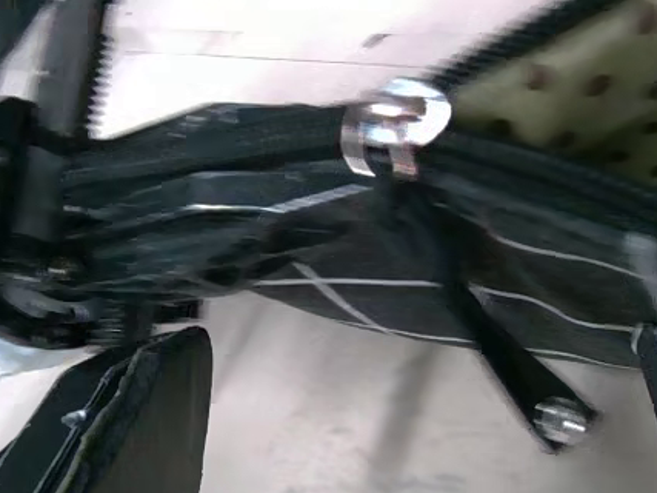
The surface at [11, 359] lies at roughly 14.4 cm from the camera.
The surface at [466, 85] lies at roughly 7.4 cm from the camera.
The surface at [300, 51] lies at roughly 33.0 cm from the camera.
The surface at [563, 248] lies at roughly 8.0 cm from the camera.
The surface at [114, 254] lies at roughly 11.6 cm from the camera.
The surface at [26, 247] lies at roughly 11.6 cm from the camera.
